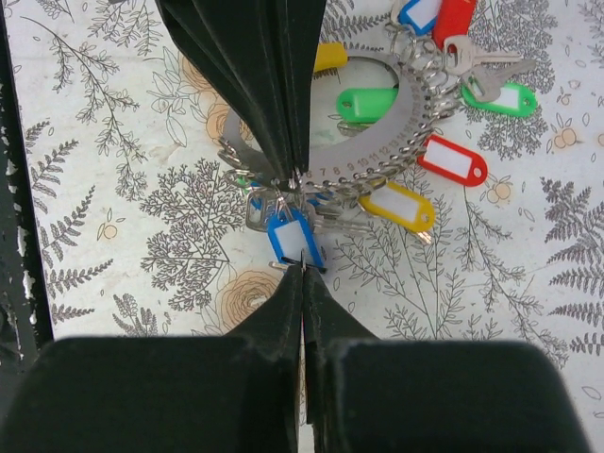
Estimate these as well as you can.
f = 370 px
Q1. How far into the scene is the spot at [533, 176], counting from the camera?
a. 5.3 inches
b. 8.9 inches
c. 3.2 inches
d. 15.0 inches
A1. b. 8.9 inches

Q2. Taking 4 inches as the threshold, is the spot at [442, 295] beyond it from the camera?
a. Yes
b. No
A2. a. Yes

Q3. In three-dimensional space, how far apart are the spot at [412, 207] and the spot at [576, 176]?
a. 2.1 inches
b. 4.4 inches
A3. b. 4.4 inches

